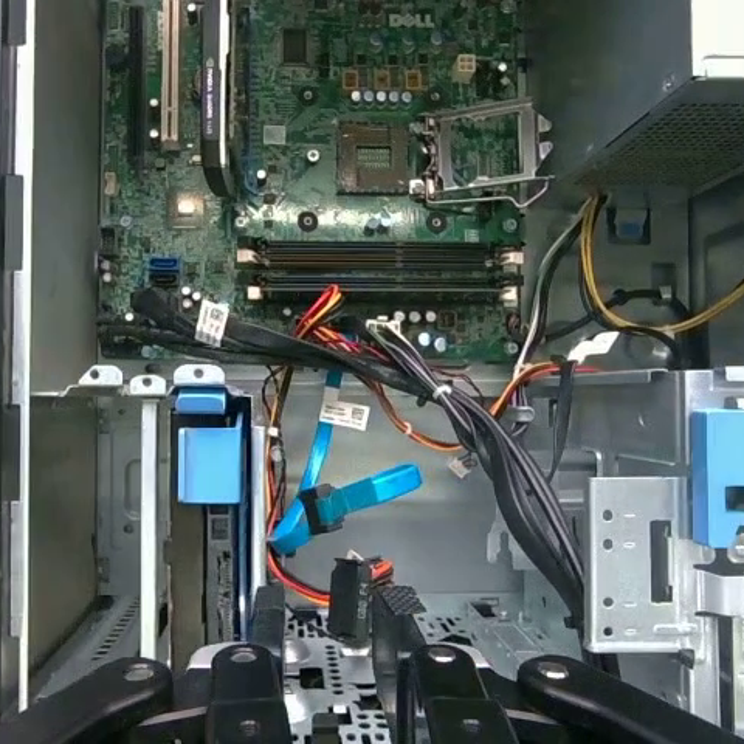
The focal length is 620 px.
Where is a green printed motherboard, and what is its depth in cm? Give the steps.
Position in the image: (315, 186)
Opposite edges: (101, 174), (519, 182)
Span in pixels = √((519 - 101)² + (182 - 174)²) = 418 px
Real span ≈ 23.6 cm
Depth = focal length × real span / span in pixels = 620 × 23.6 / 418 = 35.0 cm
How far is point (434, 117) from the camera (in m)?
0.355
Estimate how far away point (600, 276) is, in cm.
37.0
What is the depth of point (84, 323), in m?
0.327
